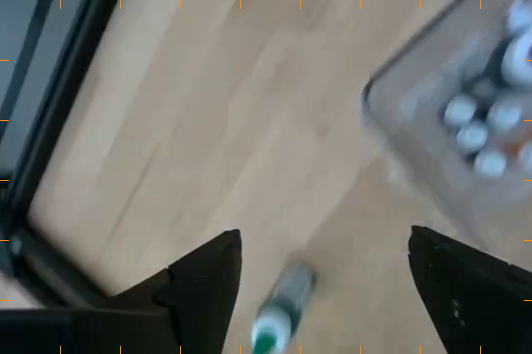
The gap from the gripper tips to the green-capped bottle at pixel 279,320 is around 15.1 cm.
